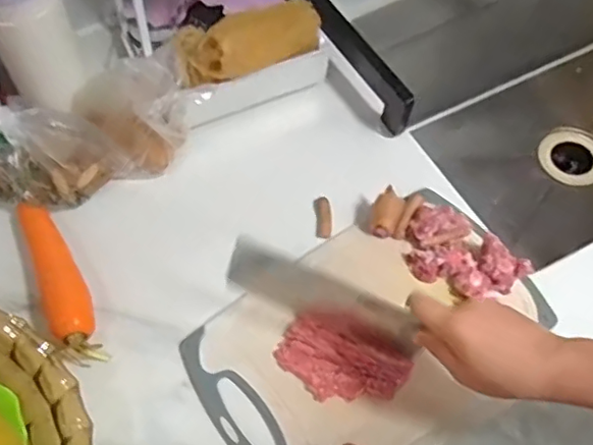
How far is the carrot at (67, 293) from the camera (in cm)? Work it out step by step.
Edge pixels: (26, 203), (85, 364)
Actual span ≈ 17.6 cm
Span in pixels = √((85 − 26)² + (364 − 203)²) = 171 px
Focal length ≈ 570 px
Distance from the camera = focal length × actual span / span in pixels = 570 × 17.6 / 171 = 58.7 cm
